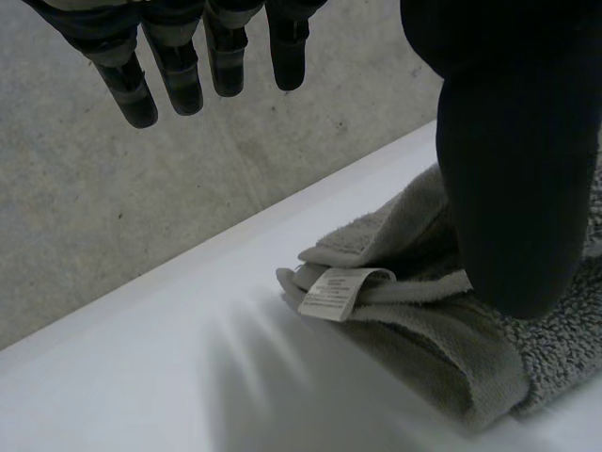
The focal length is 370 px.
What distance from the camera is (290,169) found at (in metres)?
0.677

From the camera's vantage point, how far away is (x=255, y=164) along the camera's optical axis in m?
0.652

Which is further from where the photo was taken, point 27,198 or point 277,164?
point 277,164

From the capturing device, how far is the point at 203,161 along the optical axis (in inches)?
24.38

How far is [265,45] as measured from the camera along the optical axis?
633 mm

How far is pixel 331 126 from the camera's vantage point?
0.697 metres

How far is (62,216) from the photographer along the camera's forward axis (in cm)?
55.2

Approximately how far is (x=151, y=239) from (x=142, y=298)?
113 mm

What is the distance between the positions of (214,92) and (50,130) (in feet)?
0.820

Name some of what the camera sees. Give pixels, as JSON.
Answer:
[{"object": "white care label", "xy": [331, 293]}, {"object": "towel", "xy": [433, 349]}]

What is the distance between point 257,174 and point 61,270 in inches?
13.53

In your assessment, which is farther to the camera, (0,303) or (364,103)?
(364,103)

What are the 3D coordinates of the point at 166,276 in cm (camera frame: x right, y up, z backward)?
(-20.6, -7.2, -56.2)

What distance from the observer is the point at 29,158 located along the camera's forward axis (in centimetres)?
52.9

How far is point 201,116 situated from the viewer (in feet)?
2.000

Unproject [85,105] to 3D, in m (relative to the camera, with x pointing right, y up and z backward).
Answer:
(-0.323, 0.184, -0.546)

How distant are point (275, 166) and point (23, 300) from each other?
44.6cm

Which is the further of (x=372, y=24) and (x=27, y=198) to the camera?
(x=372, y=24)
